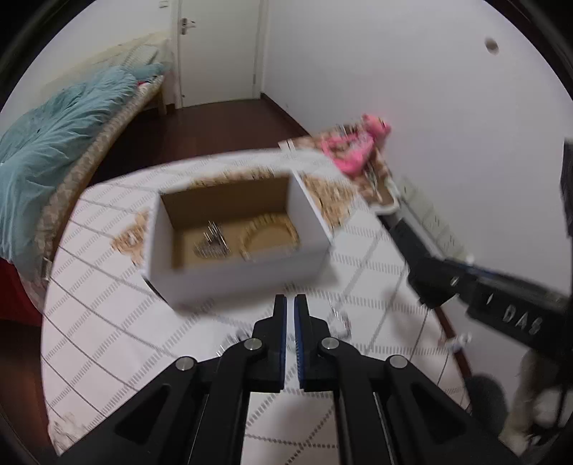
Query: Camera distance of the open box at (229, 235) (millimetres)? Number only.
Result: 287
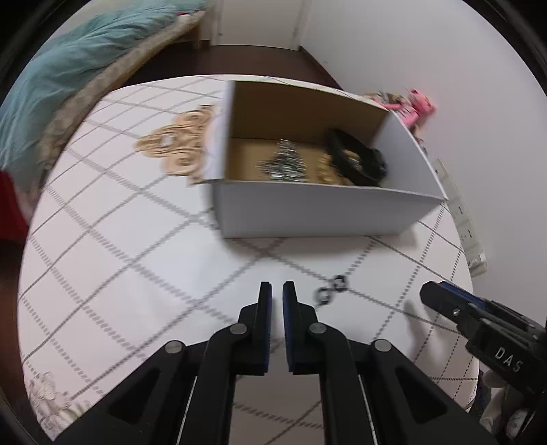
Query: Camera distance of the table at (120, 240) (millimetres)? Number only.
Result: 139
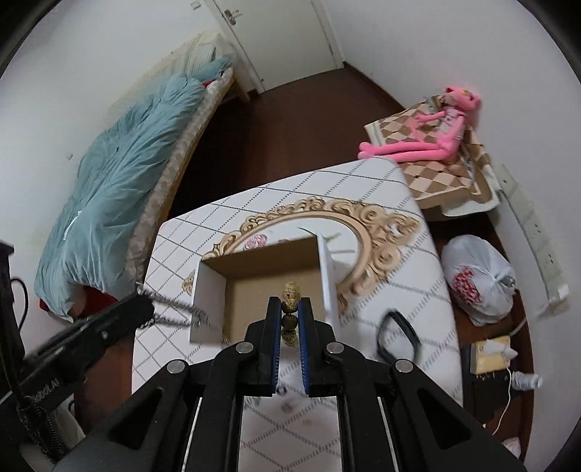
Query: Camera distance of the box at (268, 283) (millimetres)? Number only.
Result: 325
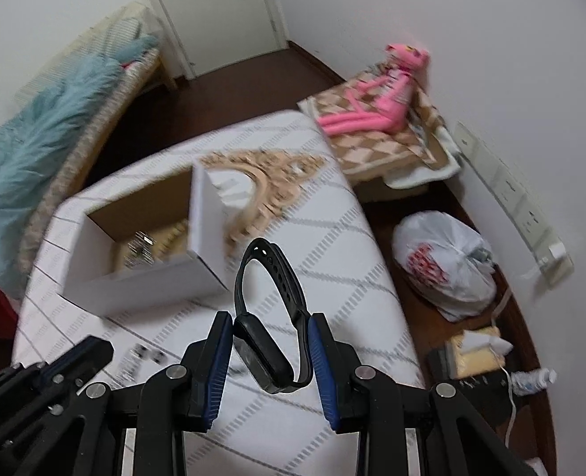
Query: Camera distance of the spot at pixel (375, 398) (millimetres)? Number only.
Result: 65
